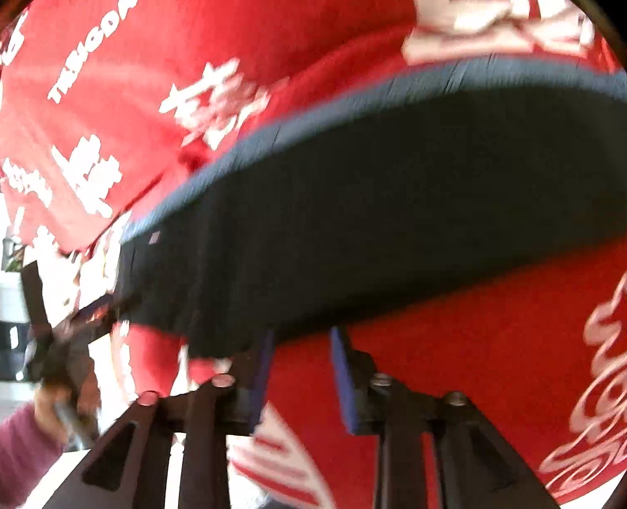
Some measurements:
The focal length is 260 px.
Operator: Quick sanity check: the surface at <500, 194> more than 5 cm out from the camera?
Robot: Yes
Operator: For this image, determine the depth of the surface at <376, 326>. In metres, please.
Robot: Approximately 0.164 m.
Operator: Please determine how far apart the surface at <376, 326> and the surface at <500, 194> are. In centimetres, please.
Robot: That's roughly 12.8 cm.
